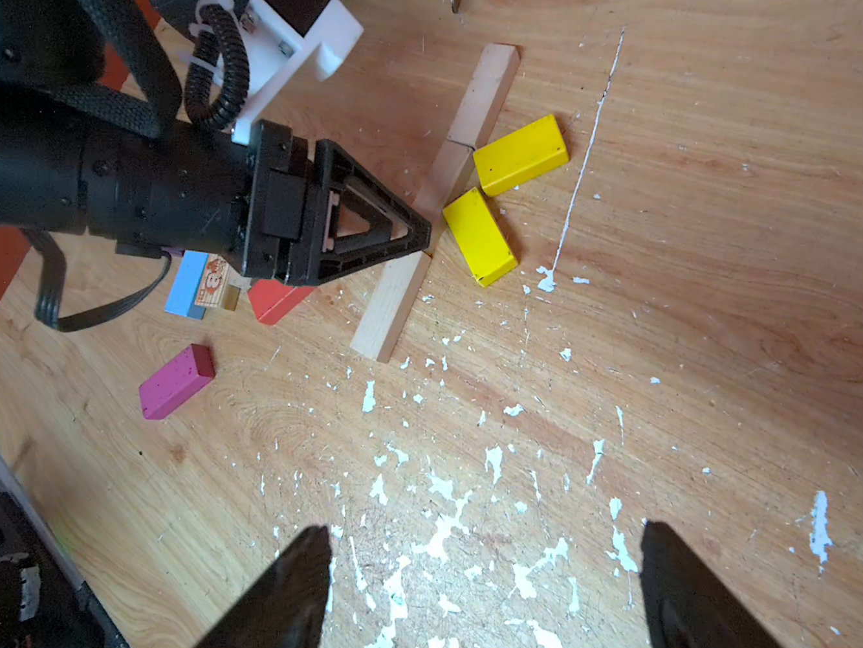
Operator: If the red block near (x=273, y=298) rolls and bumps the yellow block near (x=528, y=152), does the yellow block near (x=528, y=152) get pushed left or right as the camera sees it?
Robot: Right
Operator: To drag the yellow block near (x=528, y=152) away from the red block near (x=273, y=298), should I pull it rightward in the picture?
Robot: Yes
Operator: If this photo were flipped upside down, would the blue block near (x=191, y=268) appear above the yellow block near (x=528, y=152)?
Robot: Yes
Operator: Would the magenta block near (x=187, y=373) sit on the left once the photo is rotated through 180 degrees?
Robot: No
